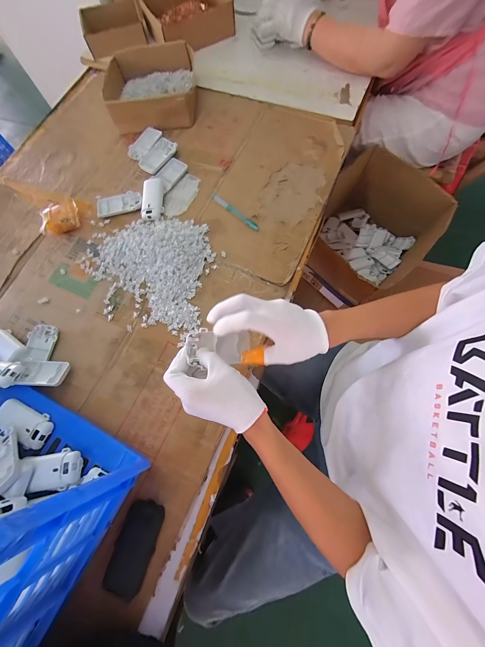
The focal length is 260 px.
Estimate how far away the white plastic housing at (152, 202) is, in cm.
56.1
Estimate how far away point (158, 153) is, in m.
0.578
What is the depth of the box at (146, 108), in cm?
64.4
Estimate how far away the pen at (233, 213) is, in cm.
54.4
